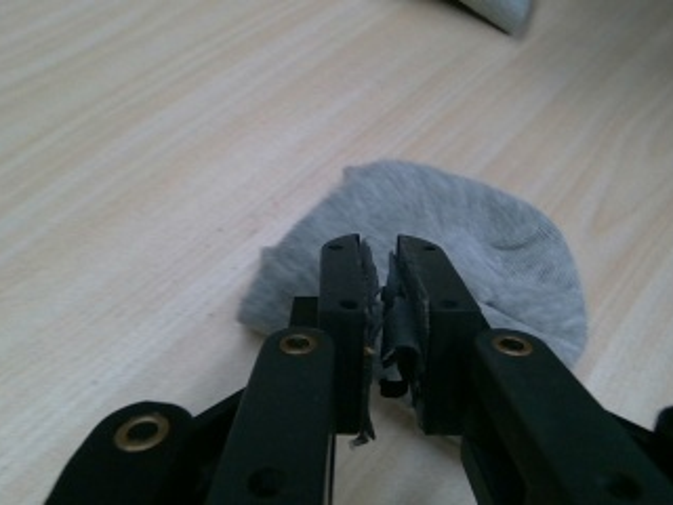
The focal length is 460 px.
<question>Where along the depth axis is the spot at (200, 255), counting from the camera?</question>
<answer>14.1 cm</answer>
<question>Where along the depth axis is the spot at (253, 133), counting from the camera?</question>
<answer>16.7 cm</answer>
<question>Where along the depth axis is the spot at (13, 51), counting from the camera?</question>
<answer>18.1 cm</answer>
<question>Where along the depth axis is the sock near (480, 238), counting from the camera?</question>
<answer>12.4 cm</answer>
